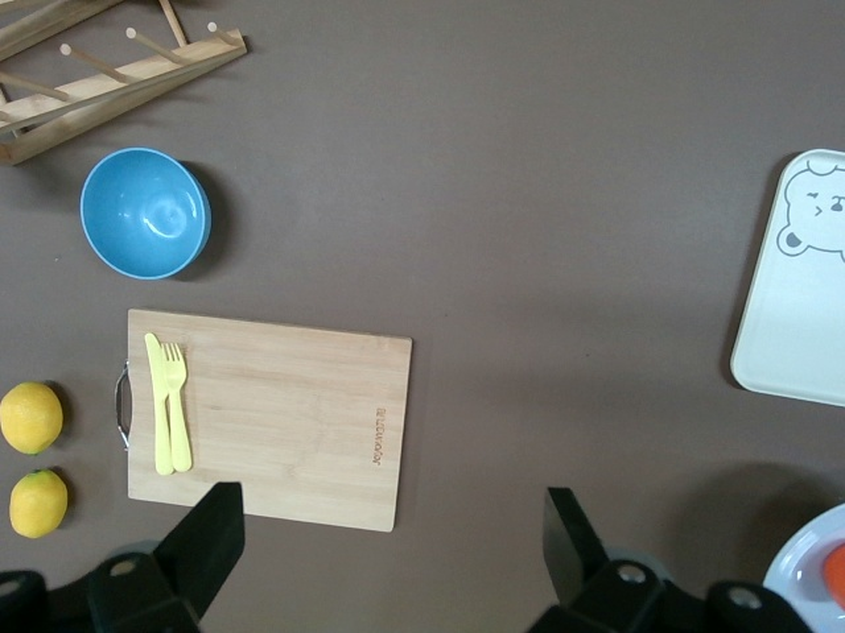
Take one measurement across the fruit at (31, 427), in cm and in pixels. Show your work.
True size: about 8.1 cm
Edges: (31, 383), (31, 454)
Apparent size = 454 - 383 = 71 px
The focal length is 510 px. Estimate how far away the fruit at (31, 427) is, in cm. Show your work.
Distance from the camera = focal length * true size / apparent size = 510 * 8.1 / 71 = 58.2 cm
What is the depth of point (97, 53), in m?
0.561
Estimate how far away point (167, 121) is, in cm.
56.6
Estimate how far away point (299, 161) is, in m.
0.564
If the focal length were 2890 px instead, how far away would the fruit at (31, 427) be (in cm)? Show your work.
Distance from the camera = focal length * true size / apparent size = 2890 * 8.1 / 71 = 329.7 cm
